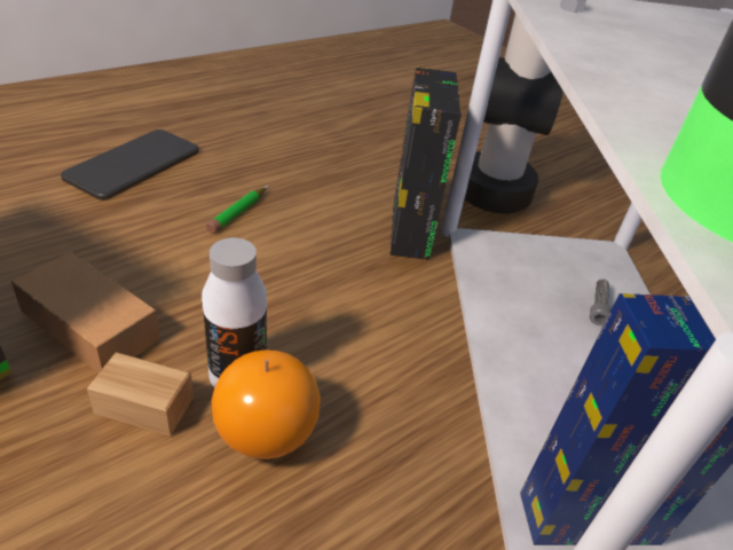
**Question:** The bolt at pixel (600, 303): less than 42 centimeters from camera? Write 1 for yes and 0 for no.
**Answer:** 0

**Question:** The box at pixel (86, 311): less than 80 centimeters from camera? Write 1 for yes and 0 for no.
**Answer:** 1

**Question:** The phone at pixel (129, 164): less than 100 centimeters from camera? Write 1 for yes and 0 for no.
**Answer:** 1

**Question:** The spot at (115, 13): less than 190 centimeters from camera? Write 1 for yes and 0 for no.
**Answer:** 1

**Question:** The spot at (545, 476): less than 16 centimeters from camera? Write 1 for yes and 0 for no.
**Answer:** 0

